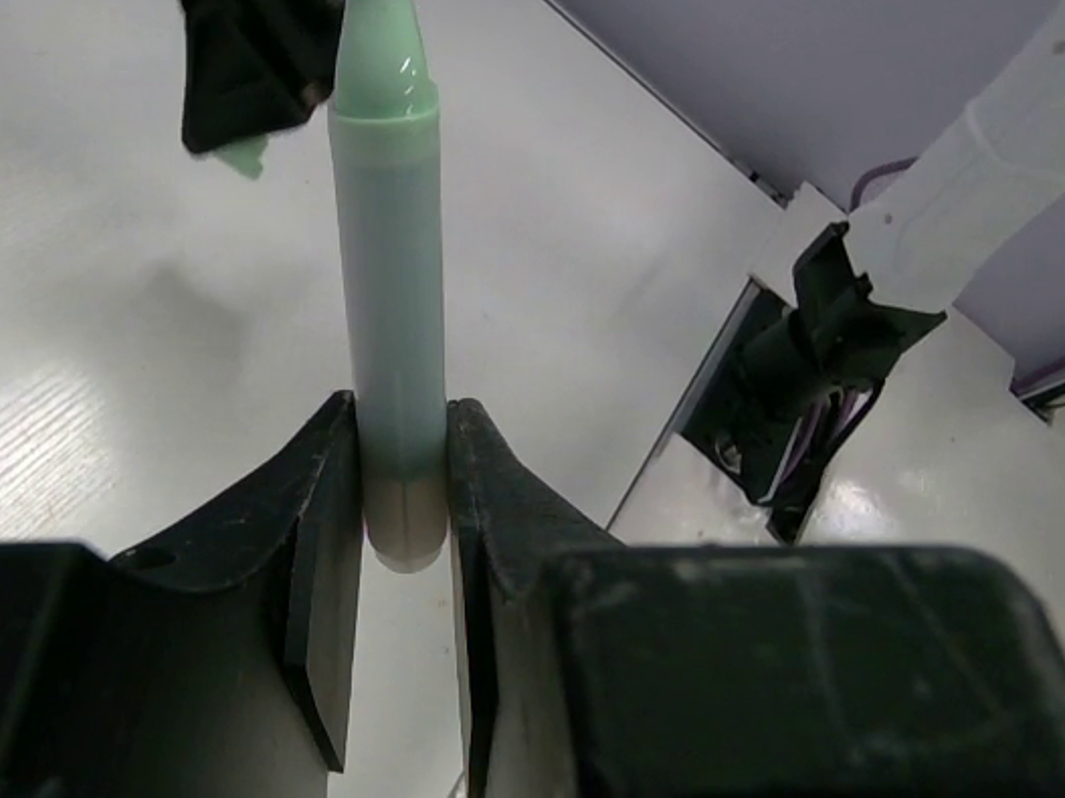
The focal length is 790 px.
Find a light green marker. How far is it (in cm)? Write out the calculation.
Position in the image: (384, 112)
Endpoints: (340, 226), (439, 224)
Size in pixels = √((439 - 340)² + (226 - 224)²) = 99 px
Actual size ≈ 1.3 cm
Depth = focal length × actual size / size in pixels = 790 × 1.3 / 99 = 10.4 cm
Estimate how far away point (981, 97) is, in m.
0.401
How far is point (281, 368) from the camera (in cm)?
43.9
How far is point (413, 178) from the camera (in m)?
0.100
